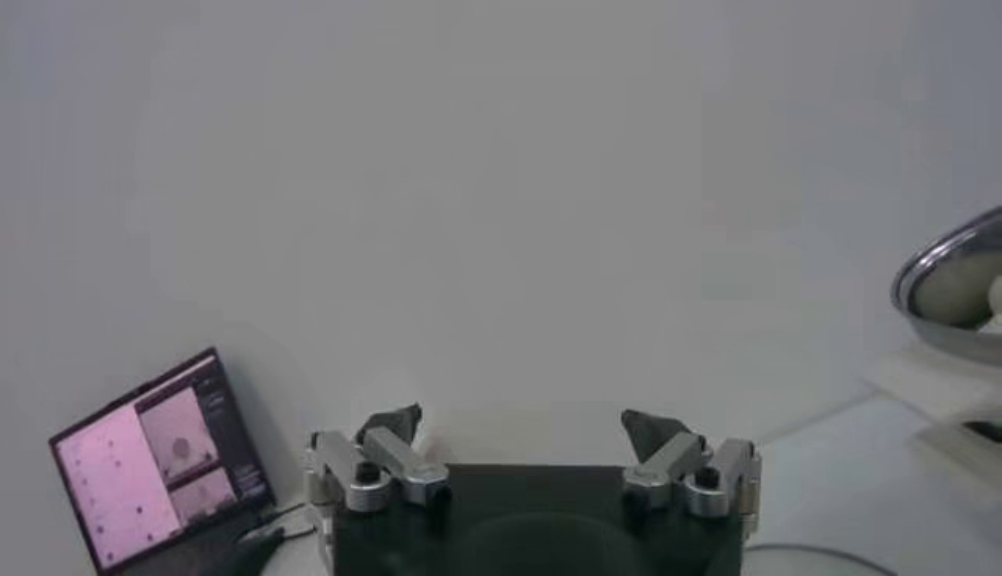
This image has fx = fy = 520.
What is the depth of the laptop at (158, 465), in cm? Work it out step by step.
Actual size ~ 24.0 cm
Opposite edges: (125, 394), (190, 533)
Size in the image = sqrt((190 - 125)**2 + (533 - 394)**2) = 153 px
Distance from the camera = focal length * actual size / size in the image = 520 * 24.0 / 153 = 81.6 cm
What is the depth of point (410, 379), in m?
0.749
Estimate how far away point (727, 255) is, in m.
0.646
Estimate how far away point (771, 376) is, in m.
0.660
